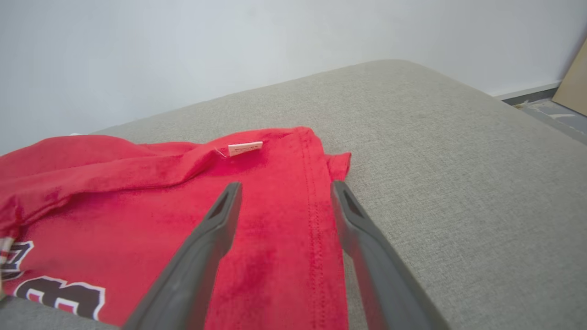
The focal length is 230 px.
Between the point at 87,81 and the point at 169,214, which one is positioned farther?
the point at 87,81

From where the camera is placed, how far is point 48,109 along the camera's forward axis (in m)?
0.509

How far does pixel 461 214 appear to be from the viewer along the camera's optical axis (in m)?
0.150

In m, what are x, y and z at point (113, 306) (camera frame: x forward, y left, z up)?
(0.127, 0.104, -0.083)

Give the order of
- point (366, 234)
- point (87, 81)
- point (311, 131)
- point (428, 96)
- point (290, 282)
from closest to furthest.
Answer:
point (366, 234) < point (290, 282) < point (311, 131) < point (428, 96) < point (87, 81)

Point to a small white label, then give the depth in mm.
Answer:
(245,147), 186 mm

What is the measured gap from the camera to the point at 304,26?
50.2 centimetres

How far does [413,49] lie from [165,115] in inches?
24.41

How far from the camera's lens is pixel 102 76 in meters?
0.490

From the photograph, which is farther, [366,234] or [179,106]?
[179,106]

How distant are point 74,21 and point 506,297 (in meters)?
0.725

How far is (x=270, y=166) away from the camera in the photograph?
7.16 inches

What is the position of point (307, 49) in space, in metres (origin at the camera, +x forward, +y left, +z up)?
(0.535, -0.038, 0.279)

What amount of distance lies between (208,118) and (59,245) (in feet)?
0.645

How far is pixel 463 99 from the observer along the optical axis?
0.862ft

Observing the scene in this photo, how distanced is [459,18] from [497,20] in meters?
0.133

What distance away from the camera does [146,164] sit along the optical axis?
0.183m

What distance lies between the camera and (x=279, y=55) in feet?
1.748
